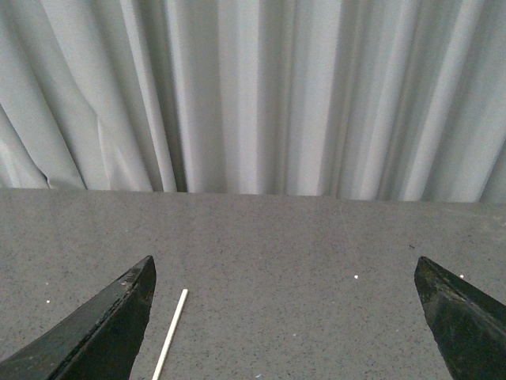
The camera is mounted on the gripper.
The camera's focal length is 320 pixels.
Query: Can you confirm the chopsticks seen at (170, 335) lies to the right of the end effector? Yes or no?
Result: No.
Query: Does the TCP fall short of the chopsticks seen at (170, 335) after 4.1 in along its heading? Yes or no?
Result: Yes.
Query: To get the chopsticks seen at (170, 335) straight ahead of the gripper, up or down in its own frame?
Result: Down.
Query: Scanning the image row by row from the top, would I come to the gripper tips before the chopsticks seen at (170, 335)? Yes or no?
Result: Yes.
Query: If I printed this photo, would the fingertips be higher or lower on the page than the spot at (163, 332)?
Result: Higher.
